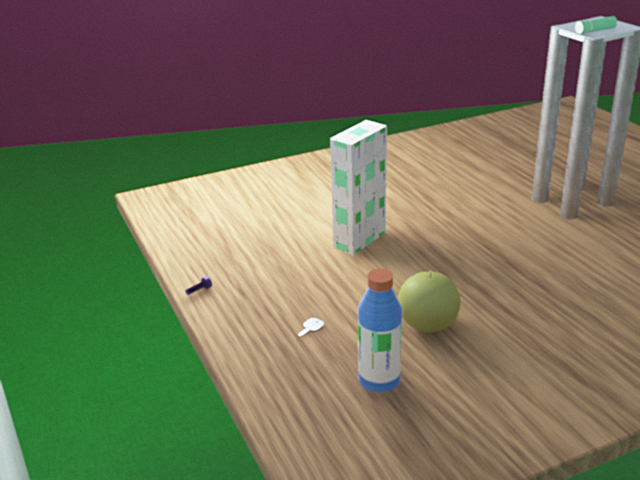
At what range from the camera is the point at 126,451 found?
1960 millimetres

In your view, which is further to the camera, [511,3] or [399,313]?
[511,3]

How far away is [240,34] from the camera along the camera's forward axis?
3.570 metres

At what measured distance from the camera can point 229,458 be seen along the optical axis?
1.929 m

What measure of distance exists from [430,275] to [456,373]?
0.134 metres

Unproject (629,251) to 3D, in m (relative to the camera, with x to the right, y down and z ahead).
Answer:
(0.488, 0.018, 1.257)

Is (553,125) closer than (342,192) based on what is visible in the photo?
No

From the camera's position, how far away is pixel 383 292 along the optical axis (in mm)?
930

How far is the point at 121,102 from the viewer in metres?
3.638

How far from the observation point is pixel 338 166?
1212mm

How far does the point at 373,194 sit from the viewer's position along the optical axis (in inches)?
49.83

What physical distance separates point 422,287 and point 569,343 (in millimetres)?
210

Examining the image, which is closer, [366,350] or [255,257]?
[366,350]

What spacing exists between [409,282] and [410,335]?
74mm

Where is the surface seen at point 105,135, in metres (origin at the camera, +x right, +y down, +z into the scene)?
(-0.995, -0.485, 3.702)

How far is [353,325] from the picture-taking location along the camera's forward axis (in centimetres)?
110.9

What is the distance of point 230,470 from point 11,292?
1123mm
